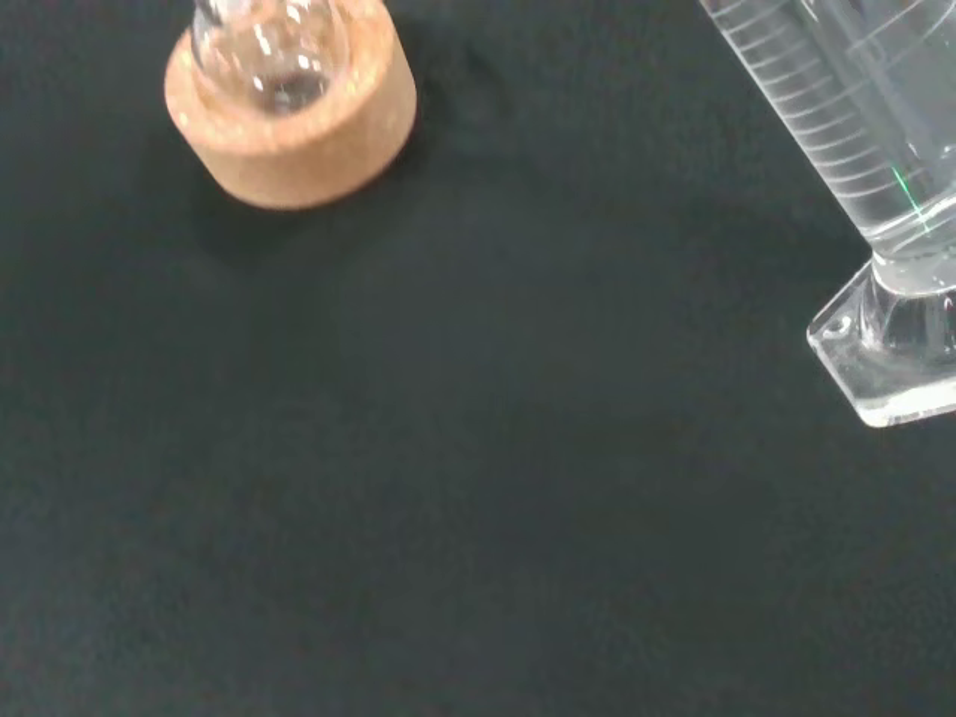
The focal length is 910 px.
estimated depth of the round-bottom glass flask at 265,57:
29.3cm
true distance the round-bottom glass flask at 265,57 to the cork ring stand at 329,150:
3.6cm
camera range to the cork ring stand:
29.1cm
